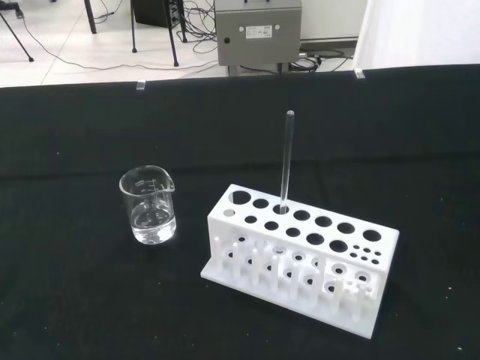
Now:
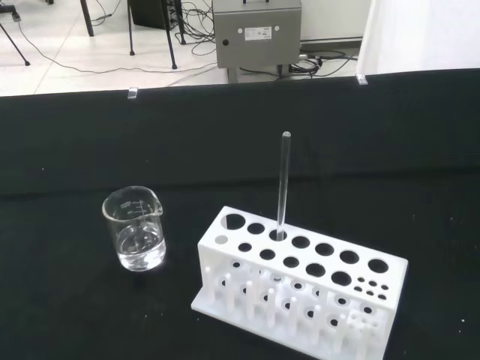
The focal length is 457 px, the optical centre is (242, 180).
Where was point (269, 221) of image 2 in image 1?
[273, 197]
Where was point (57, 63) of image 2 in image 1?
[61, 59]
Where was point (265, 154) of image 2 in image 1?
[267, 141]
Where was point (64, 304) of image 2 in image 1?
[83, 272]
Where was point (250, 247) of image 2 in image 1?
[255, 219]
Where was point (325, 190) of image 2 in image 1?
[324, 174]
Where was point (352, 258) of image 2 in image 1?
[349, 229]
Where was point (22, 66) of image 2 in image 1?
[25, 62]
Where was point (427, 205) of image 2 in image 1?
[419, 188]
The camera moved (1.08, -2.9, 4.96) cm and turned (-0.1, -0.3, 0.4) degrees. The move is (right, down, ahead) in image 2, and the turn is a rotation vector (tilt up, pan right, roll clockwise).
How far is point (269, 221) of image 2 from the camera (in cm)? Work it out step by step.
Same point in image 1: (273, 197)
Lens distortion: small
With the camera's turn undone = (273, 197) rotated by (0.1, 0.3, -0.4) degrees = (276, 196)
Disparity in y = 196 − 221 = -25 px
Pixels from centre = 196 − 180 = 16 px
Depth = (focal length × move down − pixels from centre × move ahead) ÷ disparity = (457 × (-2.9) − 16 × 4.96) ÷ (-25) = (-1325.3 − 79.36) ÷ (-25) = -1404.66 ÷ (-25) = 56.2 cm
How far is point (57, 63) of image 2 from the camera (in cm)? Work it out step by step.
Same point in image 1: (61, 59)
Lens distortion: small
With the camera's turn undone = (61, 59) rotated by (0.1, 0.3, -0.4) degrees = (63, 60)
Disparity in x = 63 − 57 = 6 px, too small to triangulate
Depth by eye ≈ 278.6 cm
